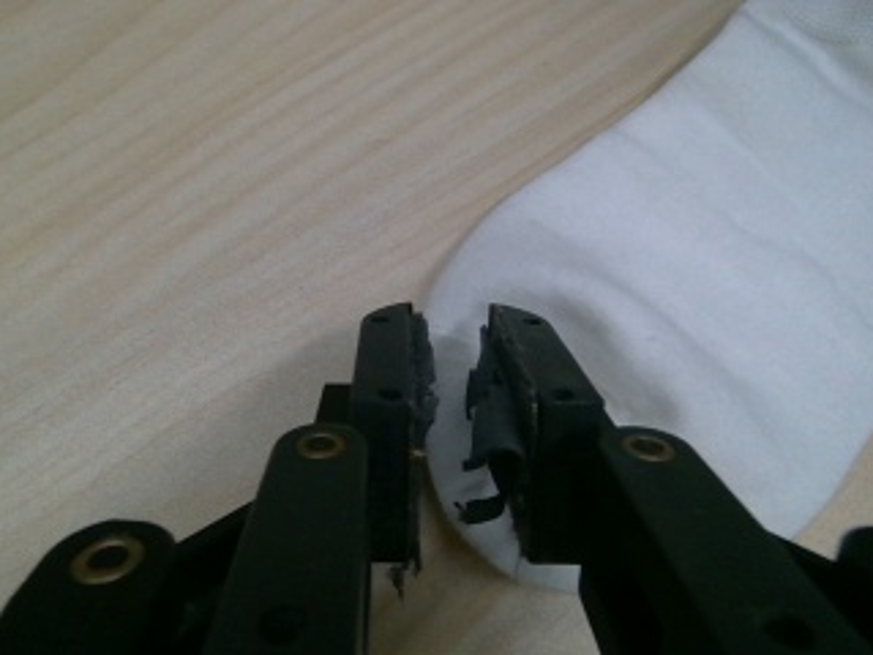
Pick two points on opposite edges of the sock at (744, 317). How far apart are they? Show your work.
Actual span ≈ 8.5 cm
Edge pixels: (598, 139), (855, 453)
Apparent span = √((855 - 598)² + (453 - 139)²) = 406 px
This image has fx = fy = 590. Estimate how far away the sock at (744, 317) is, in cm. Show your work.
Depth = focal length · actual span / apparent span = 590 · 8.5 / 406 = 12.4 cm
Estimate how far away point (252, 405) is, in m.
0.109
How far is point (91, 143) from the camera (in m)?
0.125
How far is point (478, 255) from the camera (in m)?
0.123
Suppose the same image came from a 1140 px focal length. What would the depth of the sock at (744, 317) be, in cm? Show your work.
Depth = focal length · actual span / apparent span = 1140 · 8.5 / 406 = 23.9 cm
